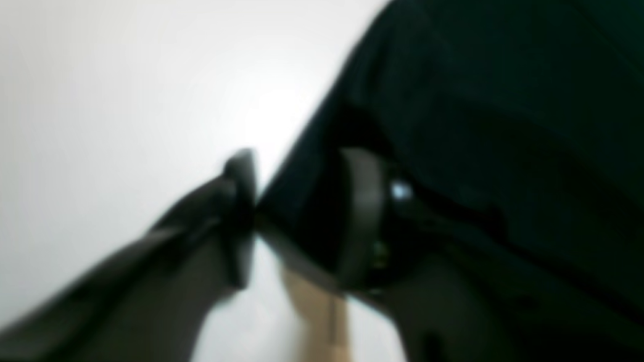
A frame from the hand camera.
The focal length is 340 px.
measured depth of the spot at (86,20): 112 millimeters
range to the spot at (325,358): 124 millimeters
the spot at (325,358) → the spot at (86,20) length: 149 millimeters
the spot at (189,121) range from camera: 120 millimeters
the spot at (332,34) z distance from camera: 144 millimeters
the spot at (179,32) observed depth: 123 millimeters
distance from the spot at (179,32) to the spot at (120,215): 70 millimeters
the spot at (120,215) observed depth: 107 millimeters
